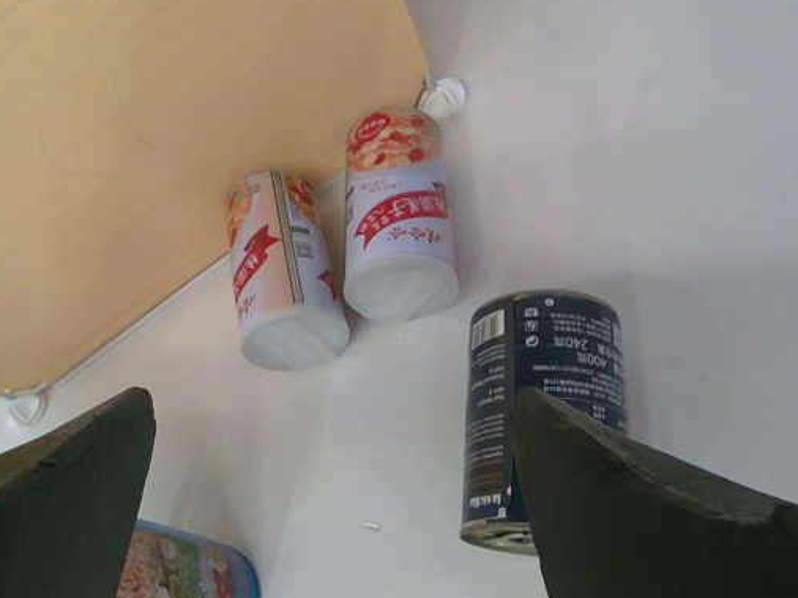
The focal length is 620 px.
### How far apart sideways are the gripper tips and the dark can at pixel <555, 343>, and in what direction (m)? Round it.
Right 0.10 m

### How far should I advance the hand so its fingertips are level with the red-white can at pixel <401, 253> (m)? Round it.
~0.16 m

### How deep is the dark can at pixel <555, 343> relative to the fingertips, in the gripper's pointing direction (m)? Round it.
~0.08 m

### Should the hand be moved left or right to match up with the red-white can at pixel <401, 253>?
Right

